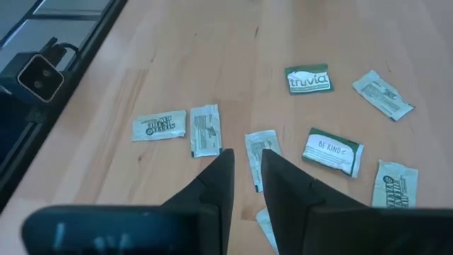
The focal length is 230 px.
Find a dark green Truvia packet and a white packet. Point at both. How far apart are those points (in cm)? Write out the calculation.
Dark green Truvia packet: pixel (307, 77), depth ≈ 27.5 cm
White packet: pixel (205, 117), depth ≈ 26.0 cm
Gap in the image plane ≈ 13.0 cm
Depth gap = 27.5 - 26.0 = 1.5 cm
Distance = √(gap in the image plane² + depth gap²) = √(13.0² + 1.5²) = 13.1 cm
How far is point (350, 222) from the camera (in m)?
0.044
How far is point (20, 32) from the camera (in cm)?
168.0
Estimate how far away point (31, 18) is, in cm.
176.6
